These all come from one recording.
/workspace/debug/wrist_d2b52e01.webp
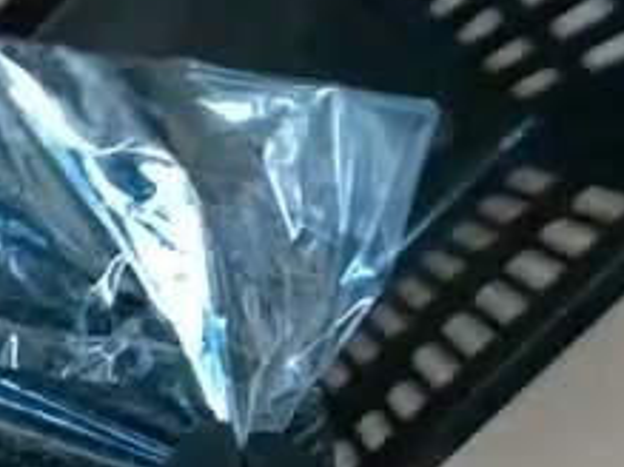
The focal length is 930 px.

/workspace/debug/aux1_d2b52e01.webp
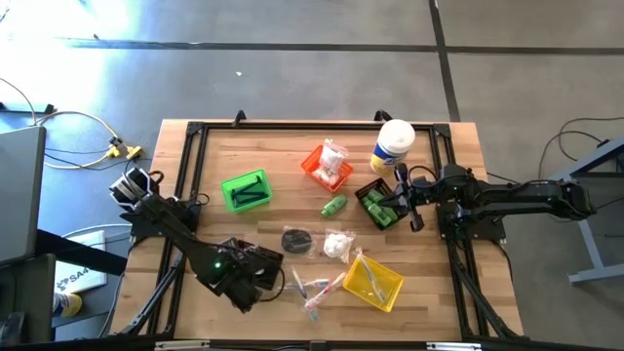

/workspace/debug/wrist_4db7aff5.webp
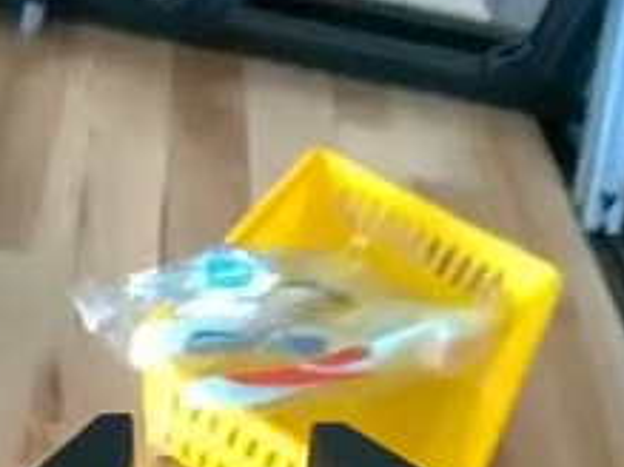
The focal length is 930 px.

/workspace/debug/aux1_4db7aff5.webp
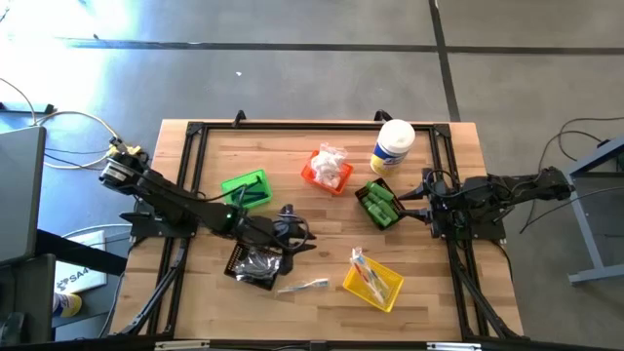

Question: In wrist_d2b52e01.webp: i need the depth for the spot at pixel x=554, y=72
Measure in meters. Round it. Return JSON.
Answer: {"answer_m": 0.15}

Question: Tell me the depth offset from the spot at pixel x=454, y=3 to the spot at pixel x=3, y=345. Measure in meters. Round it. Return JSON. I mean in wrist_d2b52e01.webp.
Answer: {"answer_m": -0.05}

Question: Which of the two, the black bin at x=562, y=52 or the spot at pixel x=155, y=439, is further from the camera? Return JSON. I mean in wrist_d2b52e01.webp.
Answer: {"answer": "black bin at x=562, y=52"}

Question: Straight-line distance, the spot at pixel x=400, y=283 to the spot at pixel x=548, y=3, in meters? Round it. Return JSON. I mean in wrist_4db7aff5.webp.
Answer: {"answer_m": 0.25}

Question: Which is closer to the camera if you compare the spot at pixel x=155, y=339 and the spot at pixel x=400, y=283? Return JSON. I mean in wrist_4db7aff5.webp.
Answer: {"answer": "spot at pixel x=155, y=339"}

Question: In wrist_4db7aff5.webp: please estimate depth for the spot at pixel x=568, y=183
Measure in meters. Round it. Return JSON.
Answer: {"answer_m": 0.56}

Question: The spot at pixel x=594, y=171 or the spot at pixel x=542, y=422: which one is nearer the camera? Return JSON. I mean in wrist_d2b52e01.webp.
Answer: {"answer": "spot at pixel x=594, y=171"}

